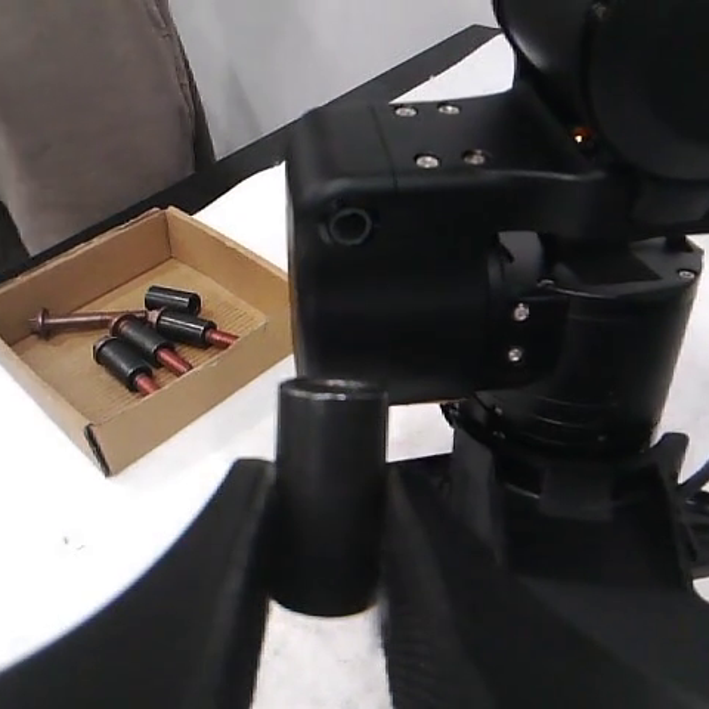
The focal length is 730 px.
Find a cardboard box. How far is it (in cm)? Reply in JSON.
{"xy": [127, 430], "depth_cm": 37.5}
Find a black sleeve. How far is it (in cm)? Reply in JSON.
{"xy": [325, 495], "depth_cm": 10.8}
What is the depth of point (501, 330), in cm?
16.5
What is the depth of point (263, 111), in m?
1.200
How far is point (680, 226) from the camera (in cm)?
16.4
